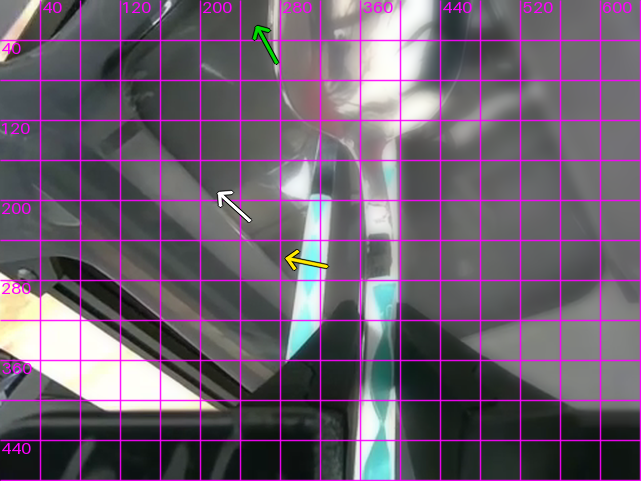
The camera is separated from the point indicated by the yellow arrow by 19.1 cm.
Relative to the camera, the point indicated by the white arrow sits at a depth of 17.5 cm.
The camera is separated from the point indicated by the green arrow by 13.3 cm.
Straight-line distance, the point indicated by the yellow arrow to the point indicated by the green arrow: 9.3 cm.
